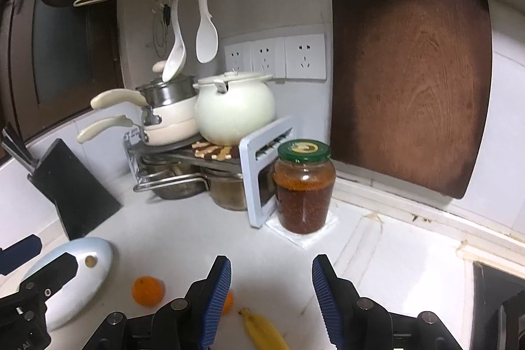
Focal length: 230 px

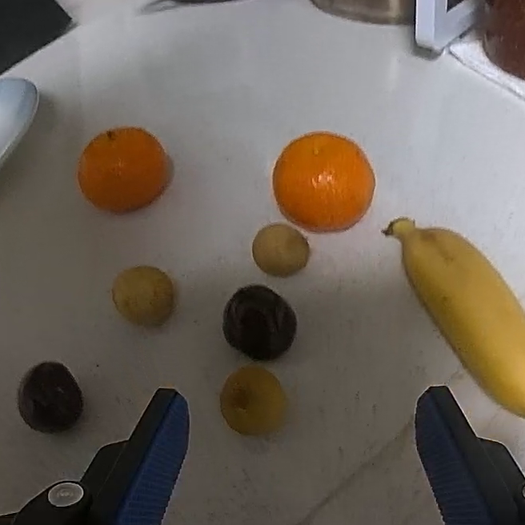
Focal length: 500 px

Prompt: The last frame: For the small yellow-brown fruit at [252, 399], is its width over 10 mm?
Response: Yes

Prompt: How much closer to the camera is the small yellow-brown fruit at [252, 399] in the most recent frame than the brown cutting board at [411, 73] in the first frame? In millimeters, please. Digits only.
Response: 91

